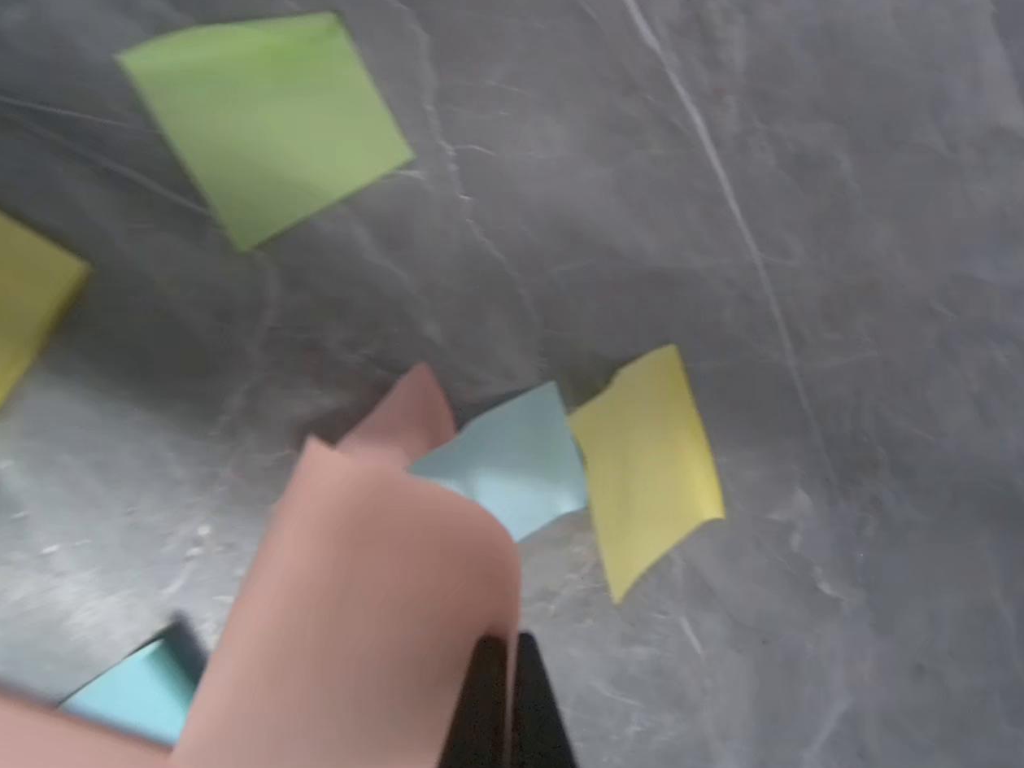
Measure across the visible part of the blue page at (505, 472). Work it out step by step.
Actual span ≈ 5.0 cm
Endpoints: (477, 418), (536, 529)
Span in the image = √((536 − 477)² + (529 − 418)²) = 126 px
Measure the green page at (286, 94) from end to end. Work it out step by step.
Actual span ≈ 7.6 cm
Endpoints: (178, 155), (358, 55)
Span in the image = √((358 − 178)² + (155 − 55)²) = 206 px
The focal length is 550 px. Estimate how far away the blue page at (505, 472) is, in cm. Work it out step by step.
Distance from the camera = focal length × actual span ÷ span in the image = 550 × 5.0 ÷ 126 = 21.8 cm
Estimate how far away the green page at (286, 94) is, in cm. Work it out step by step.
Distance from the camera = focal length × actual span ÷ span in the image = 550 × 7.6 ÷ 206 = 20.3 cm
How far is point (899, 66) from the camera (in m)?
0.278
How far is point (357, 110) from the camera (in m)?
0.214
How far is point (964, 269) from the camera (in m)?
0.287
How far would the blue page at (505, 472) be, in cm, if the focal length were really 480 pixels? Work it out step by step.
Distance from the camera = focal length × actual span ÷ span in the image = 480 × 5.0 ÷ 126 = 19.0 cm
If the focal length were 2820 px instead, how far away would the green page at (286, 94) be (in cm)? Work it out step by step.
Distance from the camera = focal length × actual span ÷ span in the image = 2820 × 7.6 ÷ 206 = 104.0 cm
